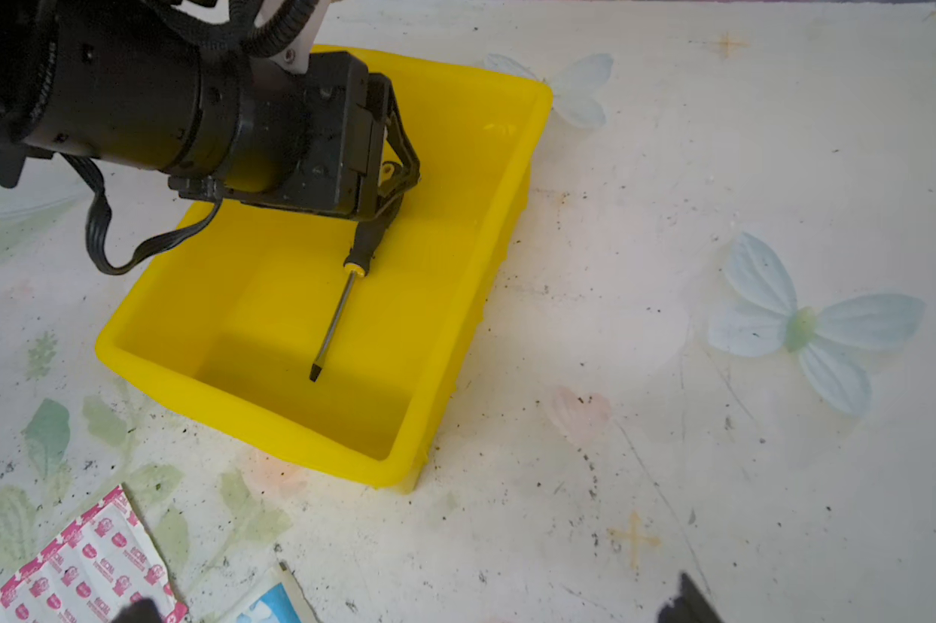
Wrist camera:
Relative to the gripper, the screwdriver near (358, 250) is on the left.
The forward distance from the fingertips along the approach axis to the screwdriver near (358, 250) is 0.26 metres.
